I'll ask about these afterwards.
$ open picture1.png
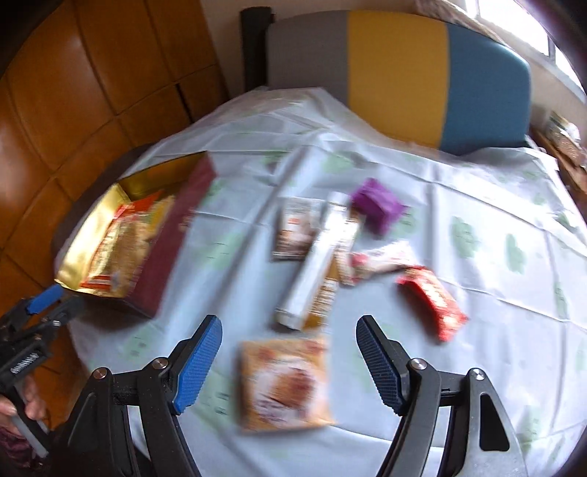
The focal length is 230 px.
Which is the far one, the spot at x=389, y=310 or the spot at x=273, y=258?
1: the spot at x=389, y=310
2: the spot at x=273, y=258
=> 2: the spot at x=273, y=258
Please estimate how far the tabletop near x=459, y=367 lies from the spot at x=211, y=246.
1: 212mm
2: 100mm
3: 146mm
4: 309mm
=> 4: 309mm
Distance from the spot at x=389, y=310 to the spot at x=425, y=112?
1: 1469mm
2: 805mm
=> 2: 805mm
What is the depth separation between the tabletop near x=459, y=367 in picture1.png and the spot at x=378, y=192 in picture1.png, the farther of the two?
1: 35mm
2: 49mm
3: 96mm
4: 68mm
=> 3: 96mm
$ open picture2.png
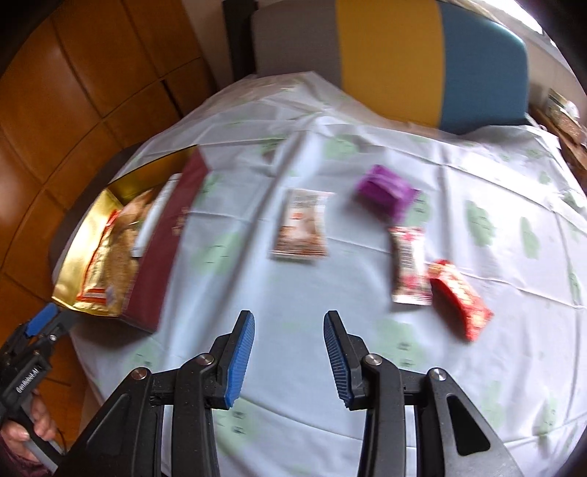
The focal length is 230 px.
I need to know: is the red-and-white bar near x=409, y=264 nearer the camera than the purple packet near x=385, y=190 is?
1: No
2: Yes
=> 2: Yes
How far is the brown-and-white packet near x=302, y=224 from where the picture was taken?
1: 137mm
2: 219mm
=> 2: 219mm
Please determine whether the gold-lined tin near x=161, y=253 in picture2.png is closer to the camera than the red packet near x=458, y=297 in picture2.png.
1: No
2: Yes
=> 1: No
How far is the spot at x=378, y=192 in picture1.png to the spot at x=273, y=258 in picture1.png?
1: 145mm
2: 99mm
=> 1: 145mm
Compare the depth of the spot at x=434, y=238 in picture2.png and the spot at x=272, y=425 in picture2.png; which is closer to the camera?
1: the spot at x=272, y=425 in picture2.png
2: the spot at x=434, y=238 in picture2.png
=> 1: the spot at x=272, y=425 in picture2.png
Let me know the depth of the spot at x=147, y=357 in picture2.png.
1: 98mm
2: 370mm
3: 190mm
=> 3: 190mm
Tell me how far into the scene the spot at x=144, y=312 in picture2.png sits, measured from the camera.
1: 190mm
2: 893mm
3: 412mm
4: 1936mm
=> 1: 190mm
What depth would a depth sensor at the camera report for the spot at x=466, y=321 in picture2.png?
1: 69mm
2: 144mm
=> 2: 144mm
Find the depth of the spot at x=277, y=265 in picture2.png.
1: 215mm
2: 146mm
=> 1: 215mm
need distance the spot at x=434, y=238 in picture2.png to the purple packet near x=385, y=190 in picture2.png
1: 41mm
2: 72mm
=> 2: 72mm
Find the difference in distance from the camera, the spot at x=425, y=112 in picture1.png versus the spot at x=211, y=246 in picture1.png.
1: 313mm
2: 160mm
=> 1: 313mm
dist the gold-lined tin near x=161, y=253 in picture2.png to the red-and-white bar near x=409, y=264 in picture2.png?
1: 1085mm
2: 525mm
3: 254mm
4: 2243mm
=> 3: 254mm
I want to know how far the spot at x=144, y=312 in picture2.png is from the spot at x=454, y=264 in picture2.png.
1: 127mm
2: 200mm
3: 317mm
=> 3: 317mm
